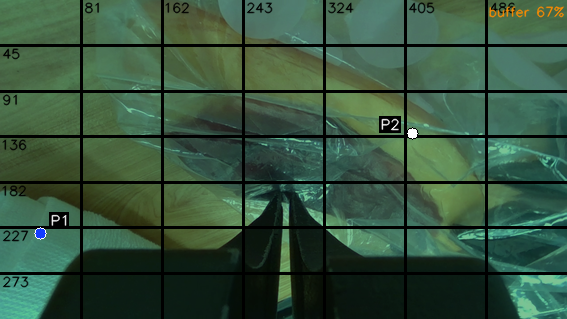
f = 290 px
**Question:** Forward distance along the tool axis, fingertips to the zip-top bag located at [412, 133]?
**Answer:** approx. 6.3 cm

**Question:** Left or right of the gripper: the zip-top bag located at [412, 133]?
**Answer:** right

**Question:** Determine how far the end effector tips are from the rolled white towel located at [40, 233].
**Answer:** approx. 10.1 cm

